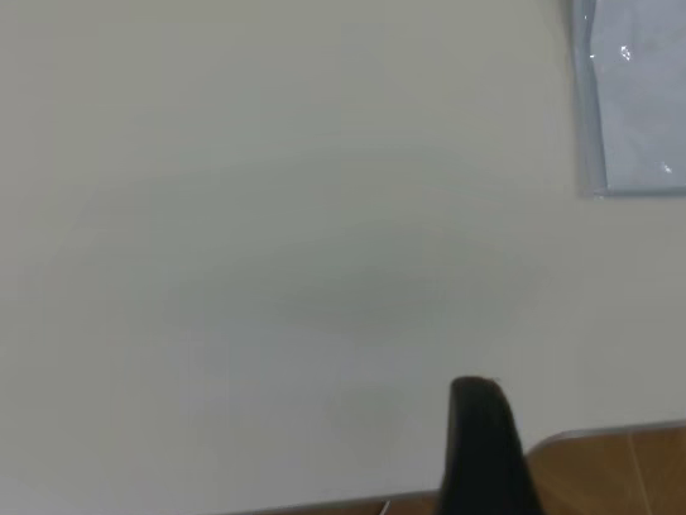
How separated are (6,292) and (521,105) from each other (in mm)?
372

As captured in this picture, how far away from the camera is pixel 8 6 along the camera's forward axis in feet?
1.998

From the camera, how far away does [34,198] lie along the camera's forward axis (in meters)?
0.539

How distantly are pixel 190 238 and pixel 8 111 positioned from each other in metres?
0.174

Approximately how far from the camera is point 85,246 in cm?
52.2

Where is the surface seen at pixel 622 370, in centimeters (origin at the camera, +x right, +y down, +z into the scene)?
(17.0, 6.8, 47.2)

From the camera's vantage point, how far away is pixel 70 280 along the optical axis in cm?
51.3

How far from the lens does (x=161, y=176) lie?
542mm

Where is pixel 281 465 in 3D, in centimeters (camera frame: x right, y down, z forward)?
(-3.6, 12.2, 45.8)

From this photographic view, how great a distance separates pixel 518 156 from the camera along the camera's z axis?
0.536 m

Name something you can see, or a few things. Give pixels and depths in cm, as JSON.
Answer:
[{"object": "bag", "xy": [676, 67], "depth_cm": 55.2}]

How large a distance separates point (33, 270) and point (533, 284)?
0.328 m

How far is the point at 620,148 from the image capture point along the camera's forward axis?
1.744 feet

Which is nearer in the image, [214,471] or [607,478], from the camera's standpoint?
[214,471]

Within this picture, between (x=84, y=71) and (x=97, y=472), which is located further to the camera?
(x=84, y=71)

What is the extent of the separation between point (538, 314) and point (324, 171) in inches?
6.86

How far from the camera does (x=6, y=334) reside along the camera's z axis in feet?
1.637

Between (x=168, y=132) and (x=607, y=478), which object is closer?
(x=168, y=132)
